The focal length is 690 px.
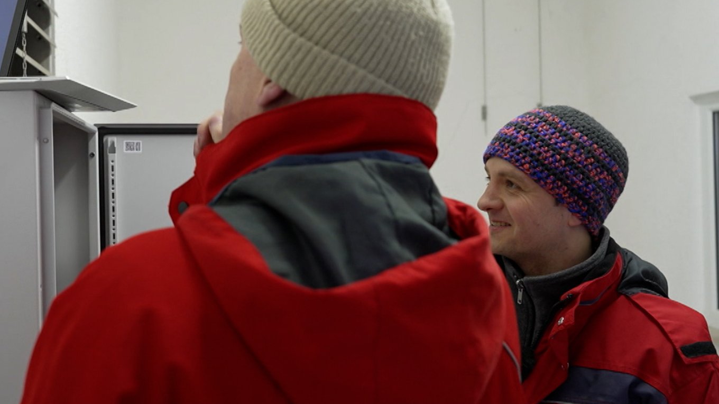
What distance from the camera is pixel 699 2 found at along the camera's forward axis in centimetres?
312

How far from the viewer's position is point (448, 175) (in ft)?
13.0

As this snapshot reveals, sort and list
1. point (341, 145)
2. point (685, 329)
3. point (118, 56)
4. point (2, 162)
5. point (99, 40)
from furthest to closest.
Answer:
point (118, 56), point (99, 40), point (685, 329), point (2, 162), point (341, 145)

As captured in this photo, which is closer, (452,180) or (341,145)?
(341,145)

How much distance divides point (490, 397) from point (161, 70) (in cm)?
334

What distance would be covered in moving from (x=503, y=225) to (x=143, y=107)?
2.83 metres

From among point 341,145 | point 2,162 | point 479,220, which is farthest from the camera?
point 2,162

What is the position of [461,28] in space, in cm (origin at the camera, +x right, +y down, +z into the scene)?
(57, -98, 395)

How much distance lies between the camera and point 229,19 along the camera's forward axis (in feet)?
12.4

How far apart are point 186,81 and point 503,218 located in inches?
109

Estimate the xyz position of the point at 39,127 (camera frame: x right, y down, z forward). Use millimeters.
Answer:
(-502, -117, 1045)

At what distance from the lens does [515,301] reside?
1.36m

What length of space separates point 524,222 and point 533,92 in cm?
288

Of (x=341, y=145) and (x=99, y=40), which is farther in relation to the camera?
(x=99, y=40)

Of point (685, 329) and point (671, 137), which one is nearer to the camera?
point (685, 329)

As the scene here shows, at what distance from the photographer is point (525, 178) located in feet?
4.38

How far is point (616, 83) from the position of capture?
12.4 feet

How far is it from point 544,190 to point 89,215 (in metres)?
1.05

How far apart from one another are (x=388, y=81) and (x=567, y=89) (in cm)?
367

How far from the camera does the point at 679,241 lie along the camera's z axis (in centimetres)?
333

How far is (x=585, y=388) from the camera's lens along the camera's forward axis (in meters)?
1.23

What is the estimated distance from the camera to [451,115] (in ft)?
13.0

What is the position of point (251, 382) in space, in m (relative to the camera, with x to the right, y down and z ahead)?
(-0.09, 0.14, 0.56)
